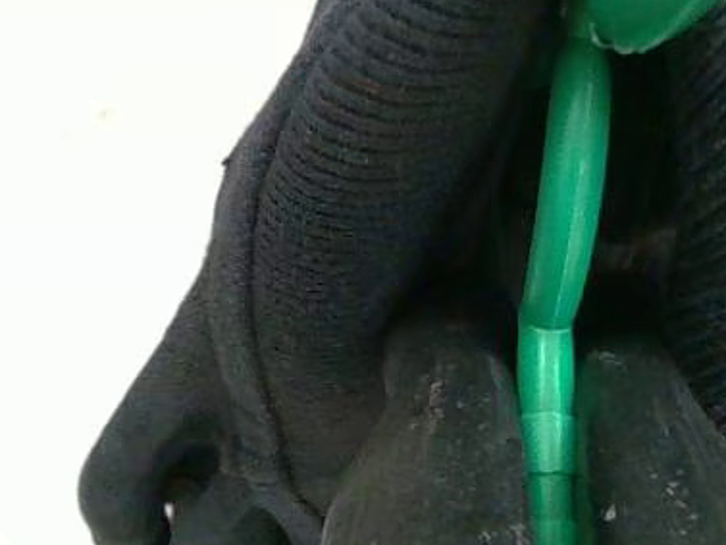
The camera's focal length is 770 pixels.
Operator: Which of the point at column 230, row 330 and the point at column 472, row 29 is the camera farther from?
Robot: point at column 230, row 330
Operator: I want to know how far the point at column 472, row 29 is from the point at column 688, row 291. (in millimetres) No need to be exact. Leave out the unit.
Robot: 32
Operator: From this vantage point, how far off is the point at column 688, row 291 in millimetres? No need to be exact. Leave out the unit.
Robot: 72
